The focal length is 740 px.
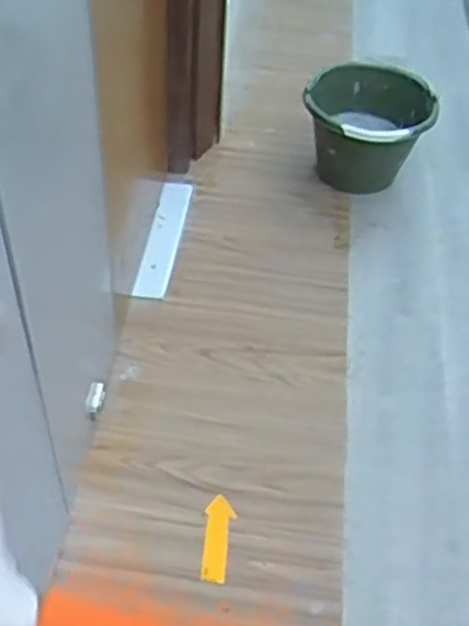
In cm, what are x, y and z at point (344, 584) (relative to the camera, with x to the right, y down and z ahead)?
(13.5, 33.3, 91.8)

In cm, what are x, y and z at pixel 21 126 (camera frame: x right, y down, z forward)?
(-24.9, -21.7, 86.1)

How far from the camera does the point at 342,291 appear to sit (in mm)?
1268

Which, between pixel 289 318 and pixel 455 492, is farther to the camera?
pixel 289 318

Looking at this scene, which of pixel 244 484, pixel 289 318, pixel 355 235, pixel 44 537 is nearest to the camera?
pixel 44 537

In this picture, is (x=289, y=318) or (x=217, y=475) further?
(x=289, y=318)

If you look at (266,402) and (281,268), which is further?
(281,268)

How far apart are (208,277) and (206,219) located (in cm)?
14.2

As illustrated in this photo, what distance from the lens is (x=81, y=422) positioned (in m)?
1.01

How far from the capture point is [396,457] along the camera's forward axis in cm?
105.5

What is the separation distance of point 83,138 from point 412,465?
2.047 ft

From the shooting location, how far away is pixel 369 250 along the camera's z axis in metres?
1.31

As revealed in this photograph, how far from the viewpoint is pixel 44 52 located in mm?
778

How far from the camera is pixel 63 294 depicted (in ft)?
3.33

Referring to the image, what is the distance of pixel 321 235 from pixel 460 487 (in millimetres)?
516

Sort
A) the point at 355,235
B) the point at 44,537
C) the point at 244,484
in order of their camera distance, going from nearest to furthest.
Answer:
1. the point at 44,537
2. the point at 244,484
3. the point at 355,235

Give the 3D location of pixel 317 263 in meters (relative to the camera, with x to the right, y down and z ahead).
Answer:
(0.145, -0.087, 1.309)

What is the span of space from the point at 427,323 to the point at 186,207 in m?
0.48

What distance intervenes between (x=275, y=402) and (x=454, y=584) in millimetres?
337

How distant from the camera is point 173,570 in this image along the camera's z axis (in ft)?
3.04

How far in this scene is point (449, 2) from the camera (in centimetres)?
194.1

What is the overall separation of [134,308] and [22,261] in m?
0.27

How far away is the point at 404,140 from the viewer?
1302 mm
